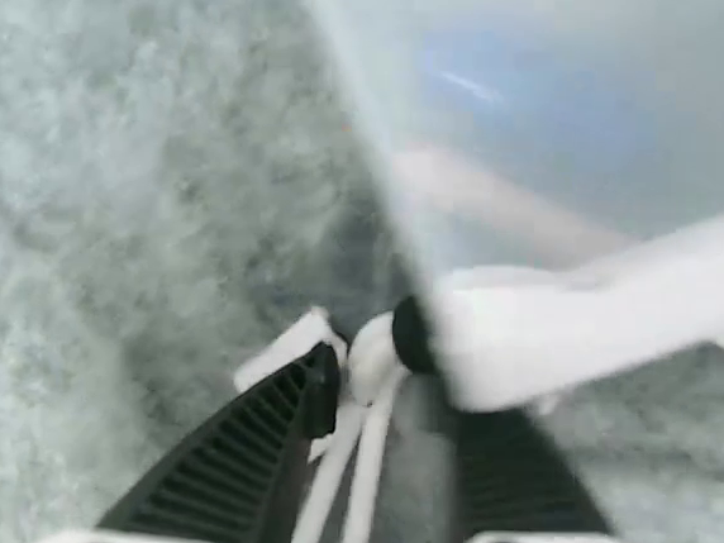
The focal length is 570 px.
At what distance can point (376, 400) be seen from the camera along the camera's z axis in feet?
0.397

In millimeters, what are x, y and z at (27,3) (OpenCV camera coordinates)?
(-74, -59, 128)

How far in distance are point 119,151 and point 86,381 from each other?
0.059 m

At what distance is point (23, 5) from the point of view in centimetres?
12.9

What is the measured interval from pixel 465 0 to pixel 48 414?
14.2 centimetres

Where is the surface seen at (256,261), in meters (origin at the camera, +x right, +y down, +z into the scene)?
(-0.023, -0.002, 0.128)

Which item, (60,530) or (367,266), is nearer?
(367,266)

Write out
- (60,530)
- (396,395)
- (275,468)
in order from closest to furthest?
(275,468)
(396,395)
(60,530)

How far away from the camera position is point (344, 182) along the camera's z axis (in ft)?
0.389

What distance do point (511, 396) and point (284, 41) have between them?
84 millimetres

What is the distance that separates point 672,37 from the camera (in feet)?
0.320

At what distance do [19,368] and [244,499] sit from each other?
0.097 m

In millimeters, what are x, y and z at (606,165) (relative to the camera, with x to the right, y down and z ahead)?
(45, -20, 105)

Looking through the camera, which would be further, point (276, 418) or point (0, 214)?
point (0, 214)

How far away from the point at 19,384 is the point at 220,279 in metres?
0.067

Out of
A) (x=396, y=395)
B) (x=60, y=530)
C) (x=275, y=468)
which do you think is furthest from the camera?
(x=60, y=530)

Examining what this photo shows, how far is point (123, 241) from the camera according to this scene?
13.5 centimetres

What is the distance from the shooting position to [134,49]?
0.125 m

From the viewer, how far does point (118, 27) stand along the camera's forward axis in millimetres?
125

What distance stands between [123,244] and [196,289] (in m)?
0.020

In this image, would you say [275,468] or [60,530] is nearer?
[275,468]

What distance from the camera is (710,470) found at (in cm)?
11.2

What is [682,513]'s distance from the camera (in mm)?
115
